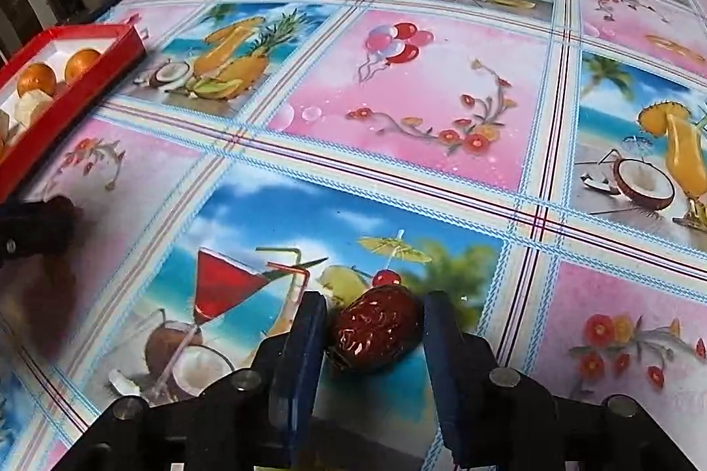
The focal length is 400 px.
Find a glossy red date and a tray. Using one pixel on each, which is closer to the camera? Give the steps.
Glossy red date: at (377, 331), depth ≈ 11.0 cm
Tray: at (55, 122), depth ≈ 19.9 cm
Compare the depths: 11.0 < 19.9
Closer: glossy red date
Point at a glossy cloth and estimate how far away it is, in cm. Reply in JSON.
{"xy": [426, 92], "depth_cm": 19.7}
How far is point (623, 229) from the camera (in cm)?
14.0
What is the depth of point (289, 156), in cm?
17.9
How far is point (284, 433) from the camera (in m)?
0.064
